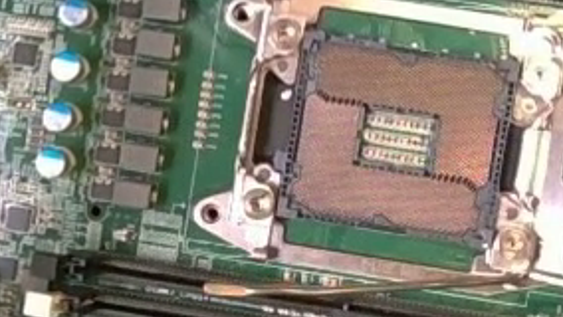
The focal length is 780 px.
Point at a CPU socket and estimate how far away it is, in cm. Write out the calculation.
Position in the image: (369, 133)
Endpoints: (244, 116), (561, 166)
Size in the image = √((561 − 244)² + (166 − 116)²) = 321 px
True size ≈ 8.5 cm
Depth = focal length × true size / size in the image = 780 × 8.5 / 321 = 20.7 cm
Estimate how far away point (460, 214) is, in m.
0.213
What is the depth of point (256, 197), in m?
0.214
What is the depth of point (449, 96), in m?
0.213
